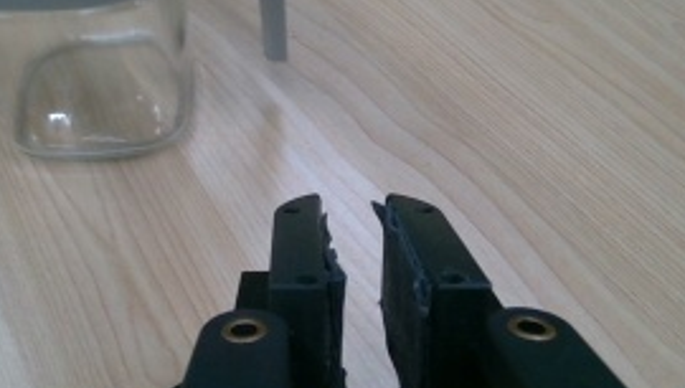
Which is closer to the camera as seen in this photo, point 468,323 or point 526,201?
point 468,323

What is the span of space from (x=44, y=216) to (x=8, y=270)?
0.022 metres

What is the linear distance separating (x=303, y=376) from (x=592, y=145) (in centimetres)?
20.5

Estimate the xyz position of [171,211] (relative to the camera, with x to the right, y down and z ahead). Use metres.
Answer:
(-0.062, 0.006, 0.197)

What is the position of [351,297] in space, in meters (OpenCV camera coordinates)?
(0.003, 0.035, 0.186)

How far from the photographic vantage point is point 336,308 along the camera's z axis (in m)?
0.080

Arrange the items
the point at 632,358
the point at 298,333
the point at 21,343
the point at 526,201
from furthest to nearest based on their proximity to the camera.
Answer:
the point at 526,201 > the point at 632,358 > the point at 21,343 > the point at 298,333

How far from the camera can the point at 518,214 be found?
21.6 cm

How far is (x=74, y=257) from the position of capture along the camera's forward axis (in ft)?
0.595

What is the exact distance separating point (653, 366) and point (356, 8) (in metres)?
0.200

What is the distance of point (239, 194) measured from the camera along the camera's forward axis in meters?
0.205

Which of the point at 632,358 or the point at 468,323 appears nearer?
the point at 468,323

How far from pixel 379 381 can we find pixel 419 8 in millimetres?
192

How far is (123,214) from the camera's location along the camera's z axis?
0.634ft

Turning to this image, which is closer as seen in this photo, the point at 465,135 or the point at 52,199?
the point at 52,199

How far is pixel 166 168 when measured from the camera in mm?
207

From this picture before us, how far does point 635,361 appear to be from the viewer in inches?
7.34

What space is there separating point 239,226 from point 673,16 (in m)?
0.262

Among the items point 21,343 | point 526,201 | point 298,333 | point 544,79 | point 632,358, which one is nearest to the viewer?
point 298,333

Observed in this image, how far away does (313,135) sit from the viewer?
0.742ft

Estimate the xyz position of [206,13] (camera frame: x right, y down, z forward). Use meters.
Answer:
(-0.066, -0.087, 0.262)

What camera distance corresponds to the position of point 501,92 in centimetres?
25.4
